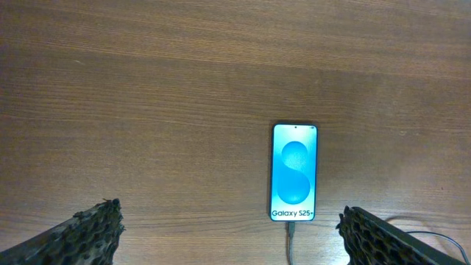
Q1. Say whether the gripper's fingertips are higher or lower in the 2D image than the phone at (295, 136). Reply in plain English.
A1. In the 2D image, the gripper's fingertips appear lower than the phone at (295, 136).

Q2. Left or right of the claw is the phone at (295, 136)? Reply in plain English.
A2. The phone? right.

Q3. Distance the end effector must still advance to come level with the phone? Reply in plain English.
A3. Around 28 cm to go.

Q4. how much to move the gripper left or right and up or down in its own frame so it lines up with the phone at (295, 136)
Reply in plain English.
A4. Shift 10 cm to the right and 10 cm down.

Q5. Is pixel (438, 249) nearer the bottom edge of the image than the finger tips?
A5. Yes.

